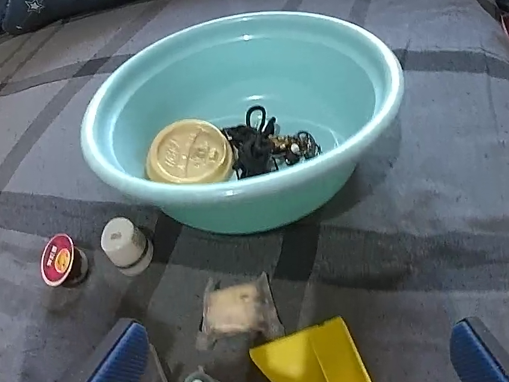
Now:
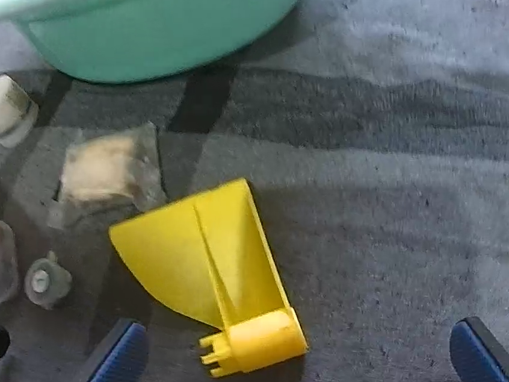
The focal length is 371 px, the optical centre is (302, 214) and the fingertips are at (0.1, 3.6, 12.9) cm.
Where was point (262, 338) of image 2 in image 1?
out of view
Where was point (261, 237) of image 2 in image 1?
[355, 353]
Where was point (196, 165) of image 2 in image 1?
[301, 305]
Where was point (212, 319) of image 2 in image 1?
out of view
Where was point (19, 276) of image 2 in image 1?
out of view
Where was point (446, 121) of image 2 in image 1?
[466, 262]
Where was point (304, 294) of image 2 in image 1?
out of view
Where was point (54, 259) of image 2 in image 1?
[204, 371]
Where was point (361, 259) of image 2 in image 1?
[414, 362]
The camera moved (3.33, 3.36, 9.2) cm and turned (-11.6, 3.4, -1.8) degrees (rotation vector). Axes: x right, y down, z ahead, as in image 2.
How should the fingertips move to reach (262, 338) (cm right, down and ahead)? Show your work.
Match in image 1: out of view, so can't triangulate
Depth by eye ~ 12.1 cm
Right of the camera ~ -1.4 cm
Down from the camera ~ 4.2 cm
From the fingertips = (right, down, depth) - fingertips = (-1.4, 4.2, 12.1) - (0.1, 3.6, 12.9) = (-1.5, 0.6, -0.8) cm
Is that point where the fingertips would close? yes
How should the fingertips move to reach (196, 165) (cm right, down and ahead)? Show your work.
Match in image 1: (301, 305)
Lens distortion: small
Without the rotation = (301, 305) rotated by (11.6, -3.4, 1.8) degrees = (278, 228)
Shift in x = 278 - 196 = 82 px
Pixels from centre = 278 - 302 = -24 px
Depth = (focal length * move right - pixels from centre * move ahead) / shift = (371 * 3.33 - (-24) * 9.2) / 82 = (1235.43 - (-220.8)) / 82 = 1456.23 / 82 = 17.8 cm
Right of the camera ~ -5.3 cm
Down from the camera ~ -2.4 cm
From the fingertips = (right, down, depth) - fingertips = (-5.3, -2.4, 17.8) - (0.1, 3.6, 12.9) = (-5.4, -6.0, 4.9) cm
Is that point where the fingertips would close? no
